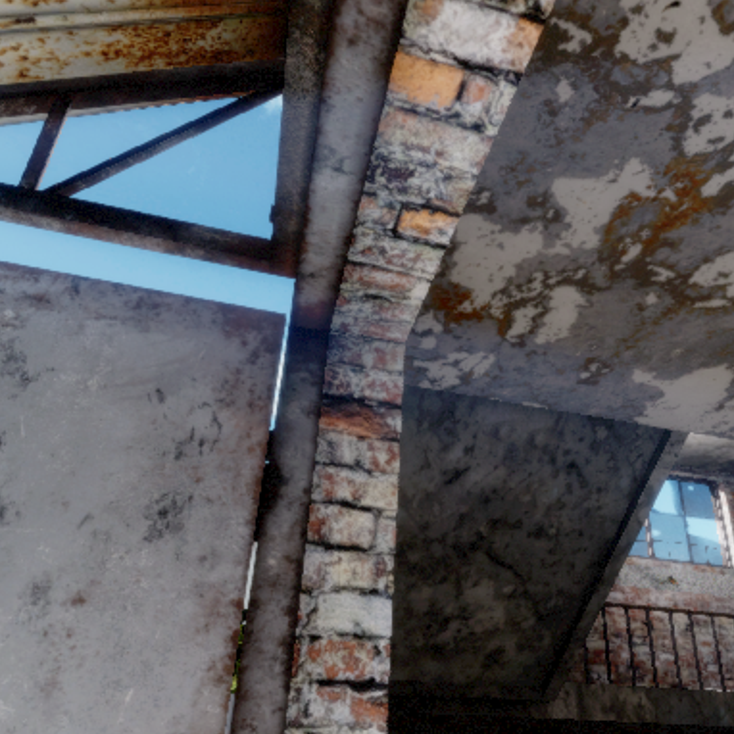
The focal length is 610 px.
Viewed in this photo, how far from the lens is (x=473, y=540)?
4306 millimetres

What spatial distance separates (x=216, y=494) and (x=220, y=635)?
0.28 m

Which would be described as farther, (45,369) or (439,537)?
(439,537)

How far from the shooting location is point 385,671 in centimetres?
119

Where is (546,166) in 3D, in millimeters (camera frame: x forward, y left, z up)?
(2365, -677, 726)

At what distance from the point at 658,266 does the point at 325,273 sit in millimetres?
1940

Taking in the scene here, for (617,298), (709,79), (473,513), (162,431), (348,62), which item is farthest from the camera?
(473,513)

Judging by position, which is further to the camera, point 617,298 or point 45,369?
point 617,298

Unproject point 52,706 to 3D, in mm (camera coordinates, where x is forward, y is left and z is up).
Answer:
(1010, 528, -576)

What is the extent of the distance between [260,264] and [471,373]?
195 cm

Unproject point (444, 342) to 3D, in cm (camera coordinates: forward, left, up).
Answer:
(334, -43, 11)

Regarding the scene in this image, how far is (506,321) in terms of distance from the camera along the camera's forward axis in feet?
10.3

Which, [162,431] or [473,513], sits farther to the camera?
[473,513]

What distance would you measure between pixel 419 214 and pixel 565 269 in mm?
1731

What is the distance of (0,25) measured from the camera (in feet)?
6.23

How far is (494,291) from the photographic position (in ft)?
9.71

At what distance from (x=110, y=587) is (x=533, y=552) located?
3.81m

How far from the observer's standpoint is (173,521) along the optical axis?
47.8 inches

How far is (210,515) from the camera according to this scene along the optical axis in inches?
48.5

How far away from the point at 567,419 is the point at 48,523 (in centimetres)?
340

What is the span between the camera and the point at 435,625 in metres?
4.60

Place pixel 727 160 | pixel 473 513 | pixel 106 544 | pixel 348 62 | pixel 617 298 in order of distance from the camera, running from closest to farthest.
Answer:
pixel 348 62, pixel 106 544, pixel 727 160, pixel 617 298, pixel 473 513

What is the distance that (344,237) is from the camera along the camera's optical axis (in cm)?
130
